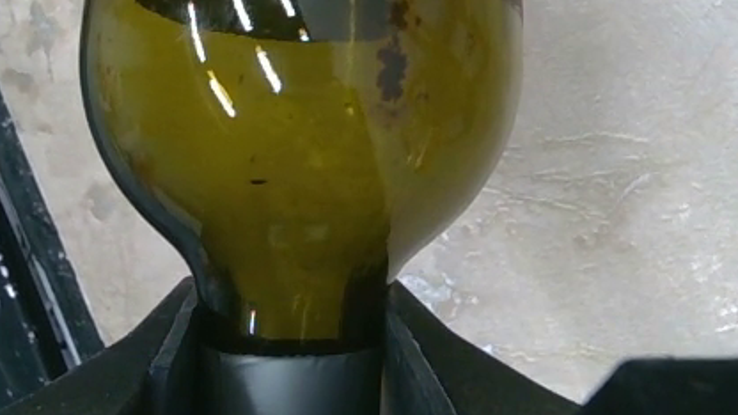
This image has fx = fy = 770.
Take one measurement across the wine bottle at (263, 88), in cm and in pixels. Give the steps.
Actual size ~ 6.6 cm
Edges: (82, 88), (517, 88)
Size in pixels = 517 - 82 = 435 px
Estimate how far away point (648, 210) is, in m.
0.23
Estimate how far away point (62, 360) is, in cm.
29.6
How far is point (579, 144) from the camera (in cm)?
23.1
